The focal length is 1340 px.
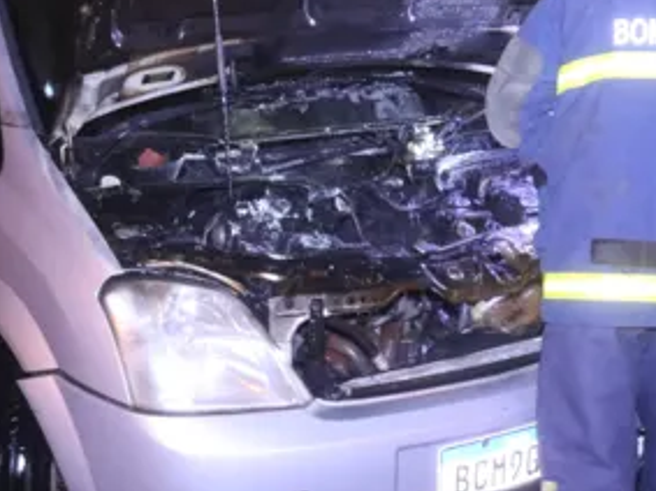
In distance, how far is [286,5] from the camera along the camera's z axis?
3.92 m

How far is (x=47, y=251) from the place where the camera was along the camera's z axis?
9.82ft

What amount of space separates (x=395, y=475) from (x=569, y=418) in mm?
398

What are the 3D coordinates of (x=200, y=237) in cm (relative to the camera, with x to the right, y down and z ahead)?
(-31, -2, 328)

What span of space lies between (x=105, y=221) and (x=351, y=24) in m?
1.25

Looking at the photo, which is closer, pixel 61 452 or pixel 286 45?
pixel 61 452

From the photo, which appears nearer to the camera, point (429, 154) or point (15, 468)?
point (15, 468)

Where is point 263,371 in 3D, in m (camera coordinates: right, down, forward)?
(-0.14, 0.27, 2.89)

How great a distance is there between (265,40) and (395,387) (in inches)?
50.7

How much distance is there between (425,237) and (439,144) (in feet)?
1.85

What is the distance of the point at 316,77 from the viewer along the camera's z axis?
4013 millimetres

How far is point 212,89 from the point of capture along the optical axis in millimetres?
3794

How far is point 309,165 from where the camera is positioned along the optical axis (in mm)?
3796

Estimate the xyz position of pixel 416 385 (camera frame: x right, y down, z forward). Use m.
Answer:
(0.20, 0.31, 3.02)

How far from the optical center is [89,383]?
2.89m

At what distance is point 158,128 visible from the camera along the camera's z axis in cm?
380

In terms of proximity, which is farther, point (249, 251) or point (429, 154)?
point (429, 154)

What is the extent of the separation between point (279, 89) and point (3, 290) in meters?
1.16

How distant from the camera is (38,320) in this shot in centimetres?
304

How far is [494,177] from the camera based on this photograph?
3878 millimetres

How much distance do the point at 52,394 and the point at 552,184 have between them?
1207mm
